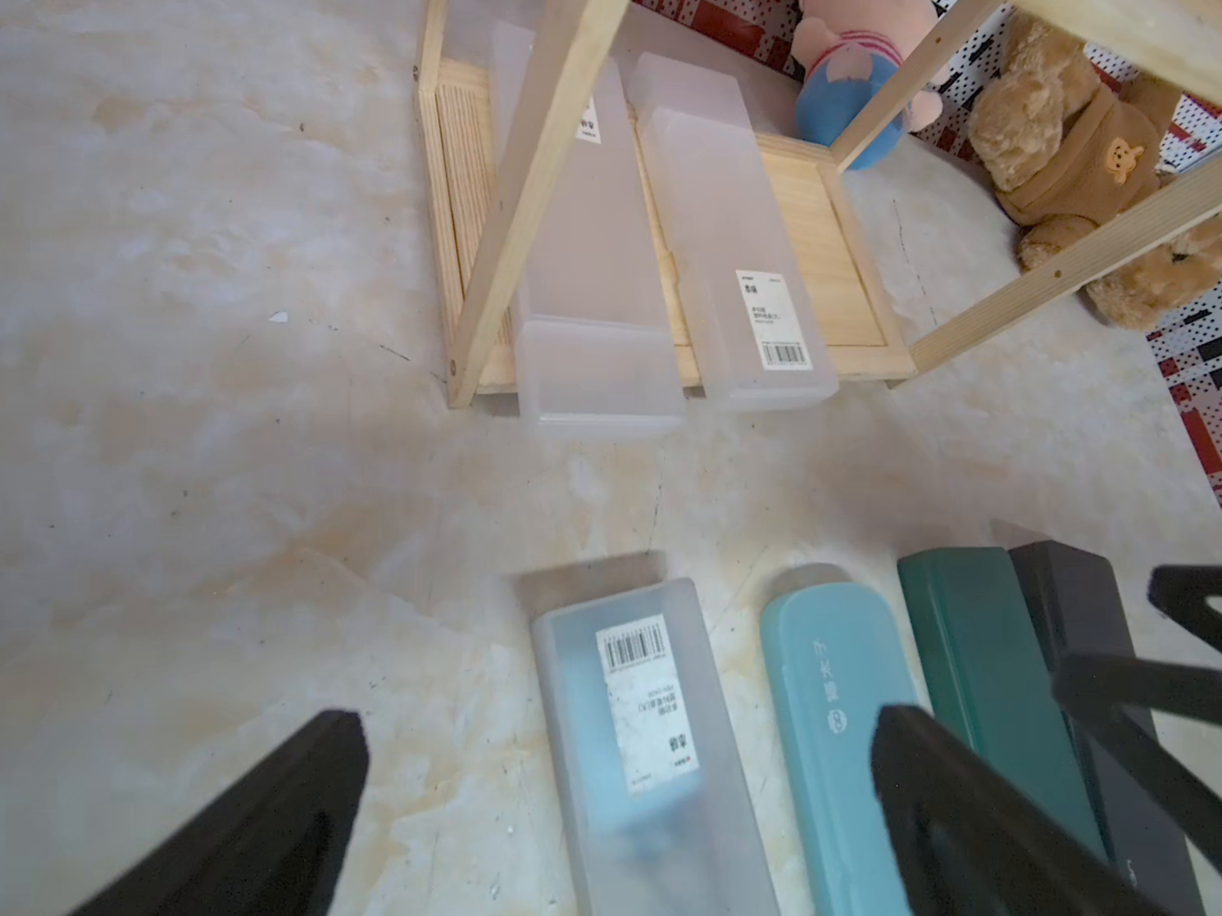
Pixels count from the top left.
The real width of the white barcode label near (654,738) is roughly 3.0 centimeters.
